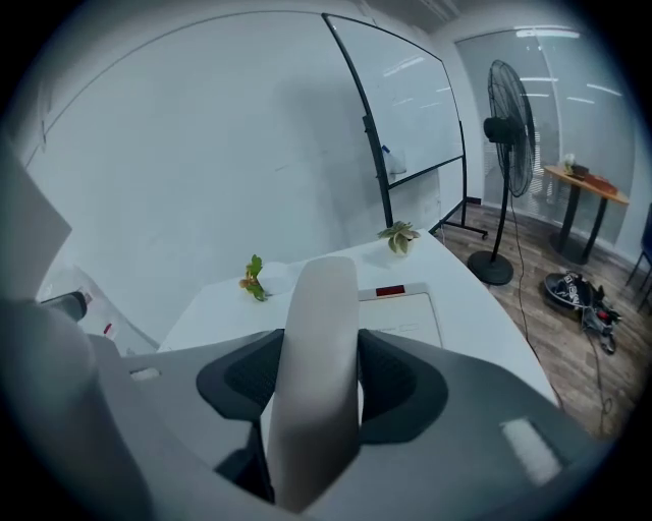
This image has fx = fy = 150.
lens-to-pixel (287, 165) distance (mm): 681
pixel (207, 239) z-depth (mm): 625
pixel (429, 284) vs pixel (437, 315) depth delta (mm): 106
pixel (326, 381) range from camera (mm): 76
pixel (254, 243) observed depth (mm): 740
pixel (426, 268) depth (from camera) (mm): 294
